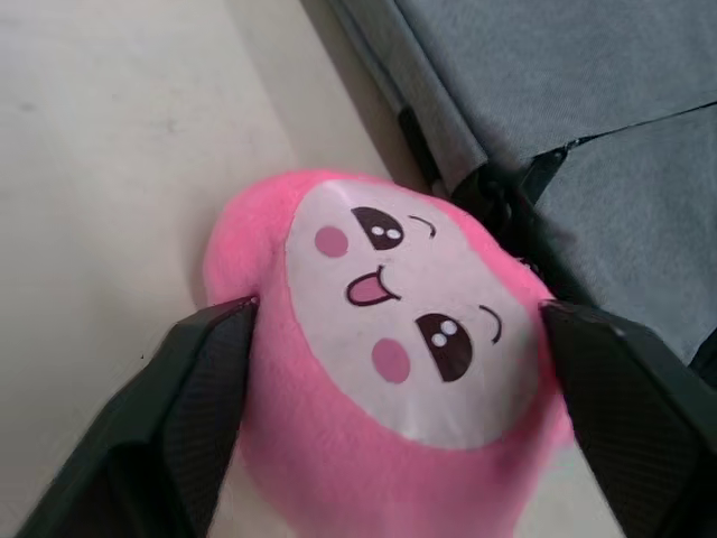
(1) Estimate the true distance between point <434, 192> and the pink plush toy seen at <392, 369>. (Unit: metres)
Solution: About 0.085 meters.
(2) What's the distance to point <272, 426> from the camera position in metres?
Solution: About 0.086 meters.
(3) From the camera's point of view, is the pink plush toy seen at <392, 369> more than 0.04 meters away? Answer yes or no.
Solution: Yes.
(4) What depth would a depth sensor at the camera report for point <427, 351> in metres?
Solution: About 0.089 meters.
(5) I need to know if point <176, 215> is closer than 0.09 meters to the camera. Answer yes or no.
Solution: No.
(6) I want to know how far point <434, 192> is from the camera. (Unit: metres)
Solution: About 0.155 meters.
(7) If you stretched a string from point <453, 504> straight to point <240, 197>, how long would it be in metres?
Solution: About 0.081 meters.
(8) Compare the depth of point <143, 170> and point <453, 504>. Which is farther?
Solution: Point <143, 170>.
